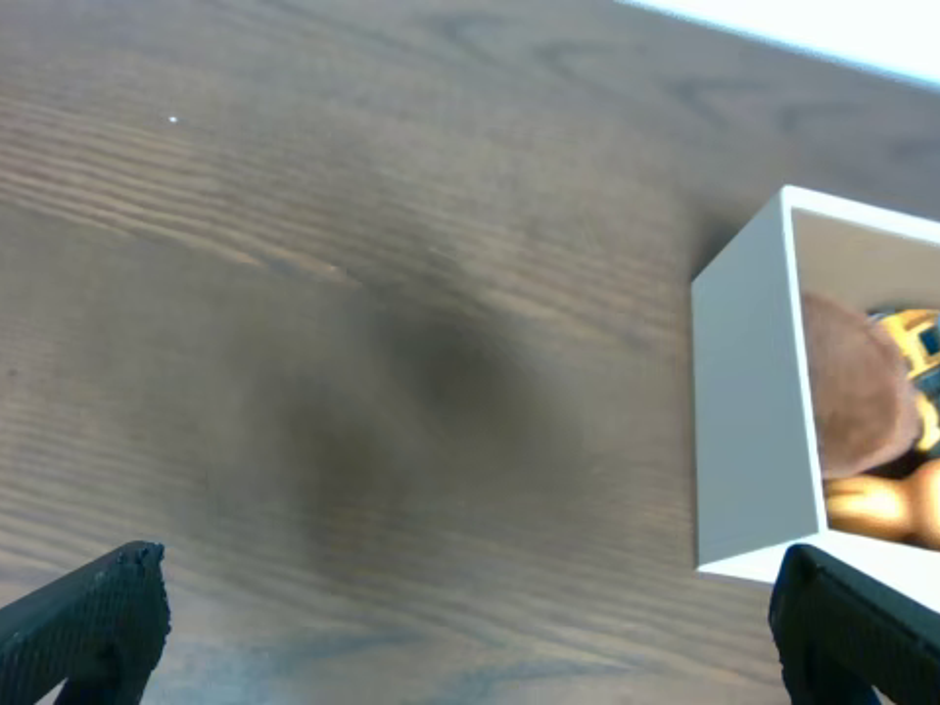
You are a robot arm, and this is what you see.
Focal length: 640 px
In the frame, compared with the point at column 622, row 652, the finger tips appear higher.
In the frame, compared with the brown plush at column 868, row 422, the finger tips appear lower.
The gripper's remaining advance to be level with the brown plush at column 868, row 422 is 7in.
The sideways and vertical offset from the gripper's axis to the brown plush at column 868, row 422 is 8in to the right and 4in down.
